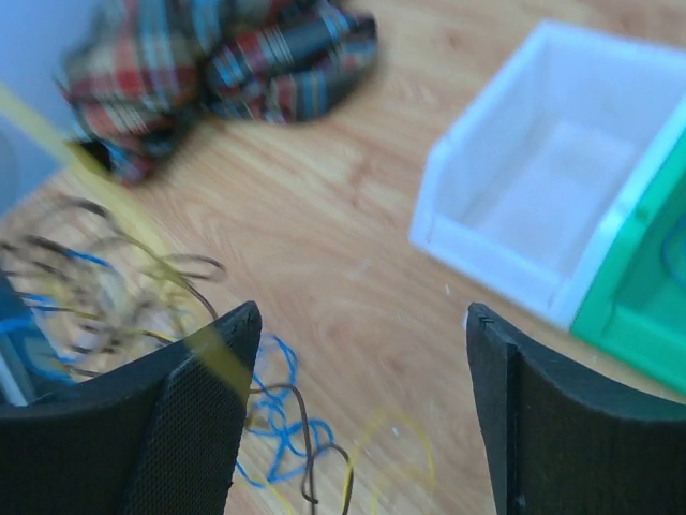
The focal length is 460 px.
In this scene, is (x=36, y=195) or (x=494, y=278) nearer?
(x=494, y=278)

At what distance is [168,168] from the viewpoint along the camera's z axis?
0.49 meters

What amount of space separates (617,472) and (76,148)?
506 millimetres

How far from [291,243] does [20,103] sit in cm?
37.5

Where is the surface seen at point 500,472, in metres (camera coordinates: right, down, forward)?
(0.037, 0.050, 0.104)

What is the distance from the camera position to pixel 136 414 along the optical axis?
7.6 cm

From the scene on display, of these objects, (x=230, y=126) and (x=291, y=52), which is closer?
(x=291, y=52)

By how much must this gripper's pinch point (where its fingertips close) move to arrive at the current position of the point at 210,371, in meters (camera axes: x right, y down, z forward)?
(-0.037, 0.007, -0.042)

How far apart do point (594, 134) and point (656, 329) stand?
0.18 metres

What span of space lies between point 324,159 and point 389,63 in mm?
133

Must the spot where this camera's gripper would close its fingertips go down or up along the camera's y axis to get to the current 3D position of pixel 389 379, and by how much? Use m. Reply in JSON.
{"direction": "down", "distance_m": 0.063}

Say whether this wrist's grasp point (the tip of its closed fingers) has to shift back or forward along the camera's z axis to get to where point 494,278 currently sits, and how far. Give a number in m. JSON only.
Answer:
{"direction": "forward", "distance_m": 0.134}

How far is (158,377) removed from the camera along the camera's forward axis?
0.09 meters

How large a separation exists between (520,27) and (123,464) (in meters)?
0.49

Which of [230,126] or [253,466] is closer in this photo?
[253,466]

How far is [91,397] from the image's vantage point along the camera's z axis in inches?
3.02

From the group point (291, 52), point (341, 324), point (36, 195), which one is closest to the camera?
point (341, 324)

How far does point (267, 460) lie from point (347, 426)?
0.06m

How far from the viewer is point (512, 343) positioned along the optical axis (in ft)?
0.34

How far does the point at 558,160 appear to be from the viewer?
1.140 ft

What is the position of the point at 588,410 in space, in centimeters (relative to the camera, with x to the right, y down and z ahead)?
(3.5, 2.2, 6.2)

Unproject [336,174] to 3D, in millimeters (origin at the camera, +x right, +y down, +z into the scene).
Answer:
(-5, -75, 415)

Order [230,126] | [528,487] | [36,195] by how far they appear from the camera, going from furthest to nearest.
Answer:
[36,195] > [230,126] > [528,487]

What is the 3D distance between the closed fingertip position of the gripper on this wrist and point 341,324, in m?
0.19

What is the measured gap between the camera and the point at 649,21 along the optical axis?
392 mm

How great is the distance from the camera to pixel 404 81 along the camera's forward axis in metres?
0.45

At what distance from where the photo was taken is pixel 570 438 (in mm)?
65
